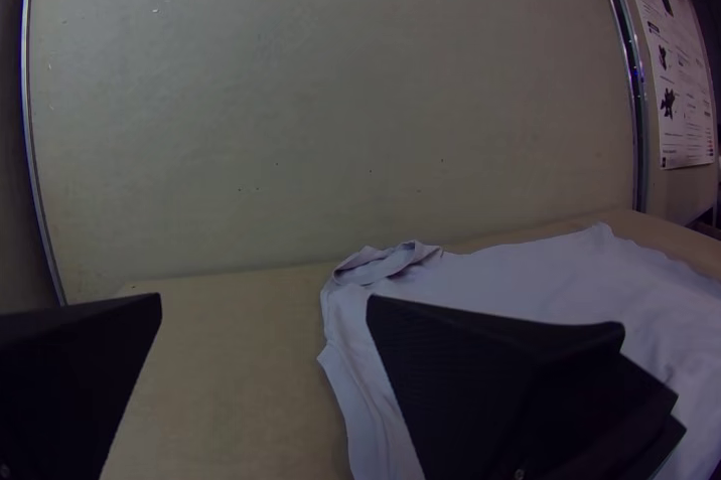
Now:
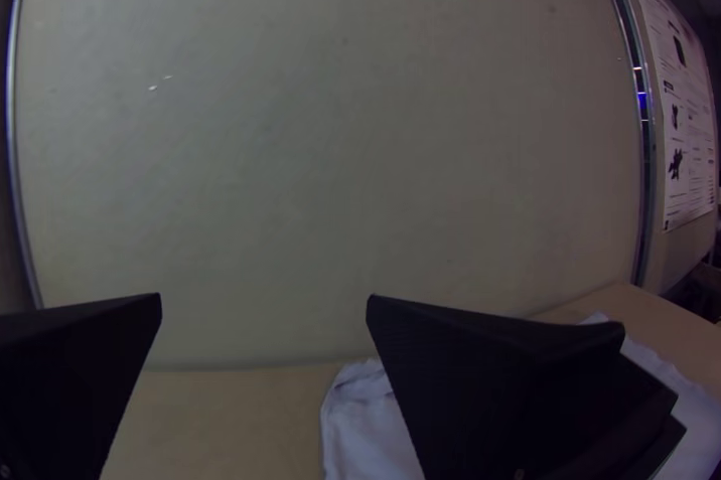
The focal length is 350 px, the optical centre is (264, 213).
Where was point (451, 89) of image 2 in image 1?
[427, 6]
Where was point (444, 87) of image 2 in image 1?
[421, 4]
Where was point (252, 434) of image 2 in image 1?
[248, 314]
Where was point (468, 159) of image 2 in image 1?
[450, 67]
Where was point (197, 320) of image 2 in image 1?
[197, 224]
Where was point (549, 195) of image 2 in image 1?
[537, 109]
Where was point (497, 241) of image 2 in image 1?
[489, 147]
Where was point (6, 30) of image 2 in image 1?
out of view
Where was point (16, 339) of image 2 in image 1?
on the gripper
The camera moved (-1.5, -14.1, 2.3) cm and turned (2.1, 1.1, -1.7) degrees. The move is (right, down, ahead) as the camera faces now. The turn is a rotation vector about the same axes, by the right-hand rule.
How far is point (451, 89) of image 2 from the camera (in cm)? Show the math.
Match in image 1: (427, 6)
Lens distortion: too large to triangulate
Depth ≈ 49.5 cm
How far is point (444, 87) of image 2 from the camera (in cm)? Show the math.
Match in image 1: (421, 4)
Lens distortion: too large to triangulate
Depth ≈ 49.5 cm
